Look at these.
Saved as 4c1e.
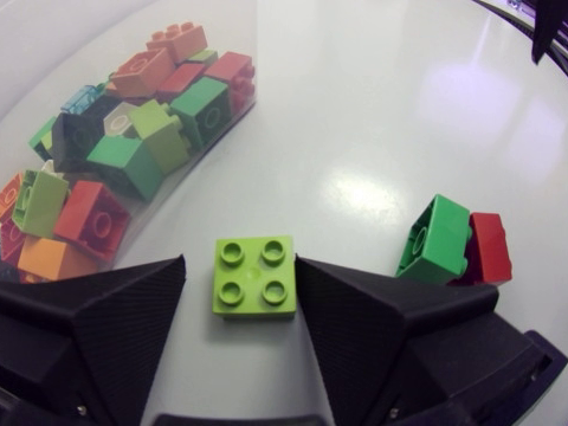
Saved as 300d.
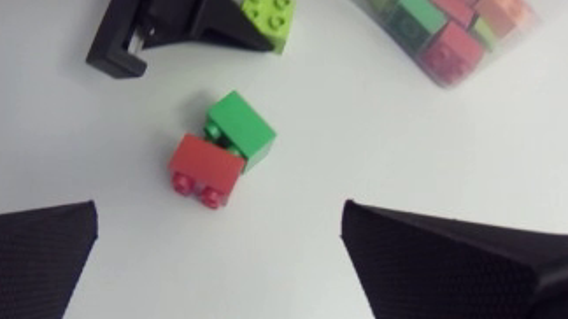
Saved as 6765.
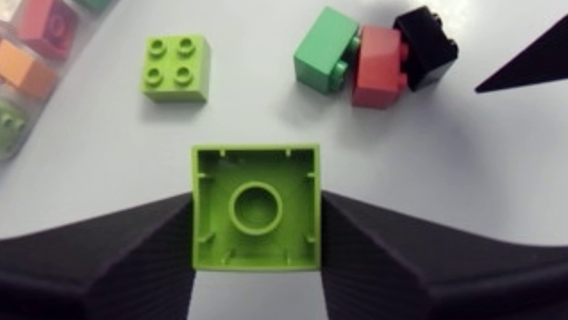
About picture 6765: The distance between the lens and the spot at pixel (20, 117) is 7.9 inches.
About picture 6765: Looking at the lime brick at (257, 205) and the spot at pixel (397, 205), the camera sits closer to the lime brick at (257, 205).
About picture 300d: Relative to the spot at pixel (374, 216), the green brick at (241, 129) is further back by 3.5 inches.
